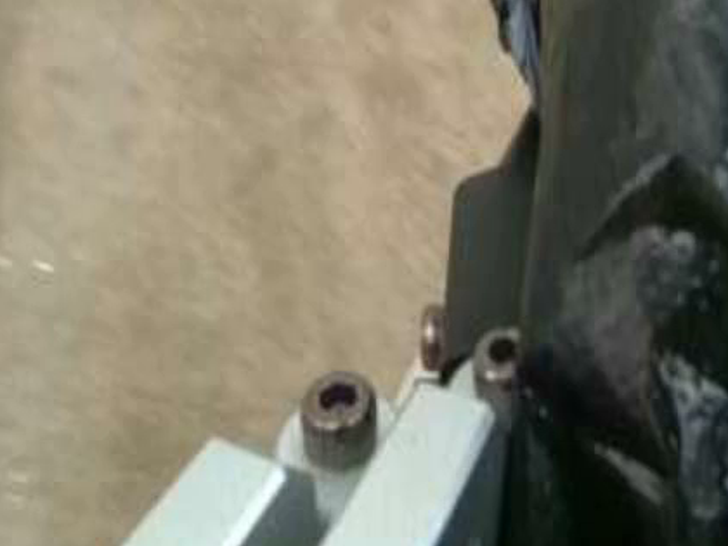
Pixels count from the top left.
Measured in 3D, the distance from the spot at pixel <354, 188> to the spot at pixel <28, 309> is 202 mm.
The spot at pixel <210, 127> lies at roughly 595 mm from the camera.
The photo places the spot at pixel <267, 163> at a depth of 587 mm.
The distance of the spot at pixel <267, 163> from the spot at pixel <546, 543> is about 506 mm.
The estimated depth of the spot at pixel <28, 309> from the camera is 513 mm.
From the lens, the spot at pixel <33, 520> is about 459 mm away.
Going straight from the spot at pixel <195, 58> to the spot at pixel <210, 127> covers 52 mm.
